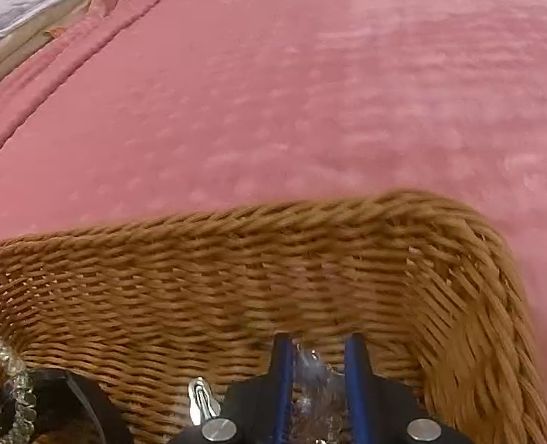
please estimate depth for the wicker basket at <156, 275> around 188 mm
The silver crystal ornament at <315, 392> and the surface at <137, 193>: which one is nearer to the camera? the silver crystal ornament at <315, 392>
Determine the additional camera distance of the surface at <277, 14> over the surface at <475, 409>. around 475 mm
